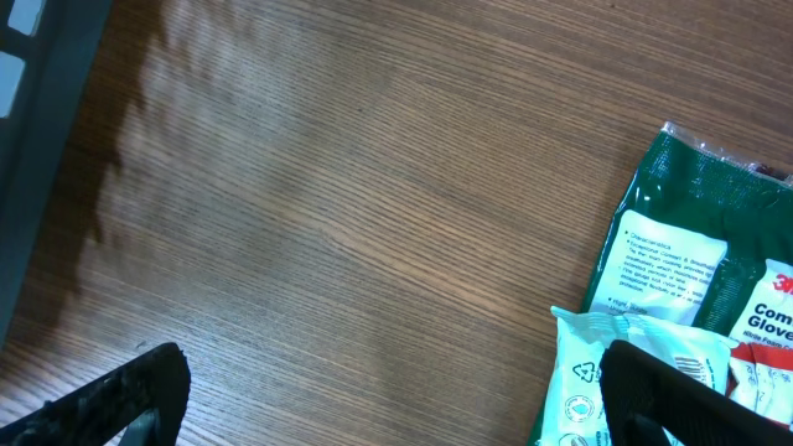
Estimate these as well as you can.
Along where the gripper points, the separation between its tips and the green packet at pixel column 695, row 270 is 0.10 metres.
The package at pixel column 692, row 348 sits 0.17 metres from the gripper's fingertips.
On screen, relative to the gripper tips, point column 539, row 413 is lower.
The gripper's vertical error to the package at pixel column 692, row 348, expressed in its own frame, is 0.06 metres down.
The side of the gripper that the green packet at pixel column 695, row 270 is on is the right.
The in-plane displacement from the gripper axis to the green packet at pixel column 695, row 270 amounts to 0.15 metres right and 0.04 metres down.
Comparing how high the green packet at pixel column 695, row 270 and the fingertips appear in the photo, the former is higher.
